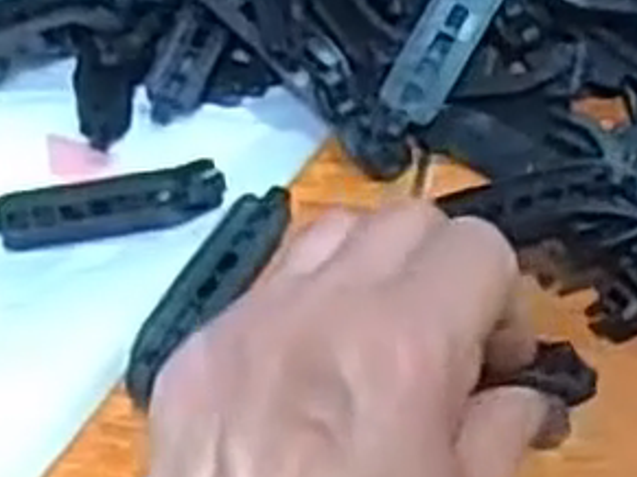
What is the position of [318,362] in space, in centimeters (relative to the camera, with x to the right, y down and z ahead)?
(0.0, 2.7, 33.5)

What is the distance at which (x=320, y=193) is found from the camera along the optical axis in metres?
0.482

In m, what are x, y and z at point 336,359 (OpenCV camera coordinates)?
(0.004, 0.026, 0.333)

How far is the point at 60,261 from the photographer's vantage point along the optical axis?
0.475m

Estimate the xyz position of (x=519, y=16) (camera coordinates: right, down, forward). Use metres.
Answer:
(0.063, -0.069, 0.467)

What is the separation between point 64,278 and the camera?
470 mm

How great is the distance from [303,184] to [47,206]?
0.260 ft

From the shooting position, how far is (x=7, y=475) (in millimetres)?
439

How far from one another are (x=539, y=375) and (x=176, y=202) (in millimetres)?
137

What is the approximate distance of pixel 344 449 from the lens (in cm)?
32.7

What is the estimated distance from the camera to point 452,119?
0.464 meters

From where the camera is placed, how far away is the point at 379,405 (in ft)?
1.074

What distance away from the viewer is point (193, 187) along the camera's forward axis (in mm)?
471

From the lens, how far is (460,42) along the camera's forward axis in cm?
45.8
